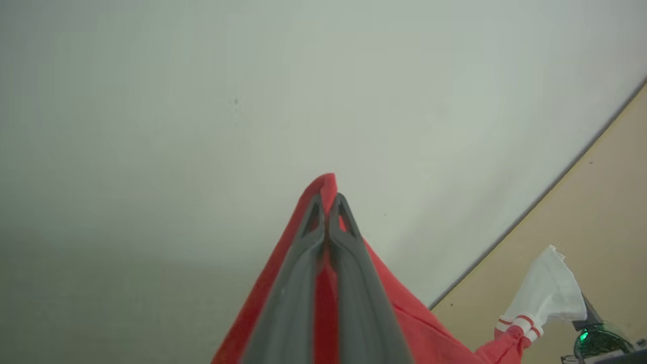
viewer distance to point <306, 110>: 42.9 centimetres
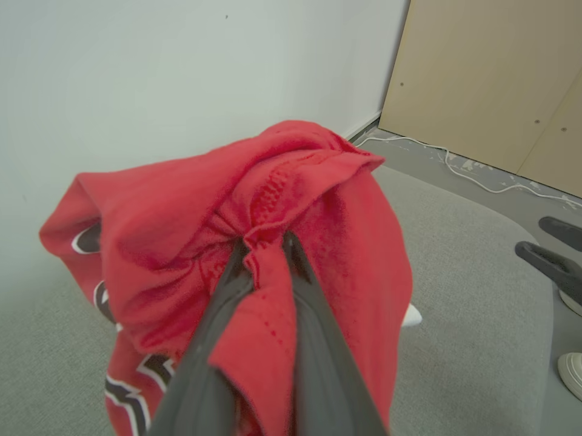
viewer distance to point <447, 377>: 28.7 centimetres
